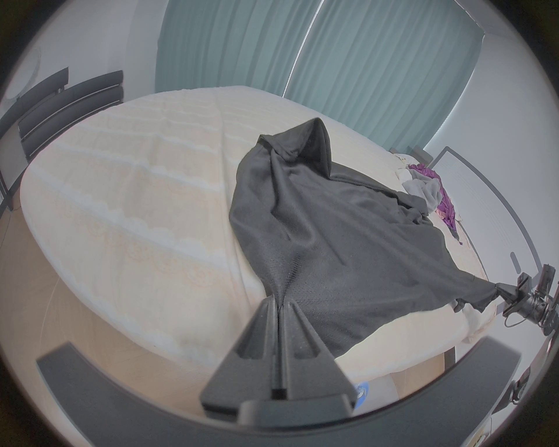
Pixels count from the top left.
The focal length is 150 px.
[request] Distance, the point at (369, 202) to the point at (256, 146) (centimeters)?
[reply] 21.9 cm
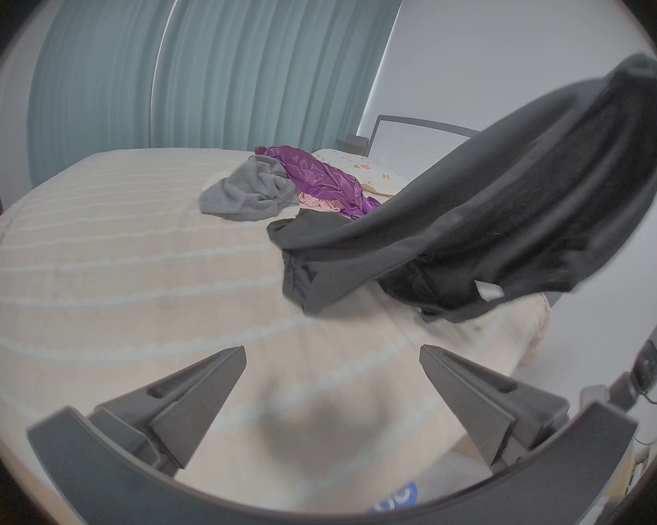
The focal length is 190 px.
[request] Distance, the point at (218, 233) to the point at (284, 375) (centimeters)?
[reply] 26.6 cm
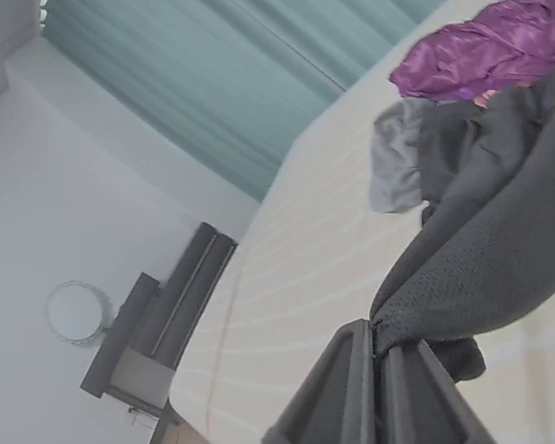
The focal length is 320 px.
[request] Distance, the point at (250, 185) to the point at (227, 151) (centimeters)?
[reply] 42.6 cm
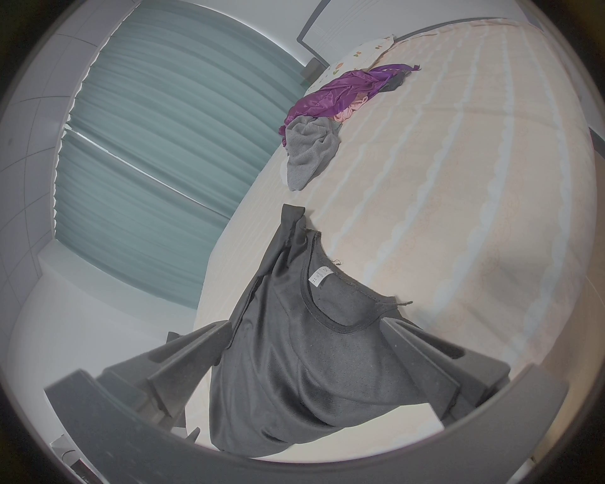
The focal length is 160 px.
[request] Distance, the point at (208, 235) to the point at (259, 135) (centimeters)?
[reply] 115.4 cm
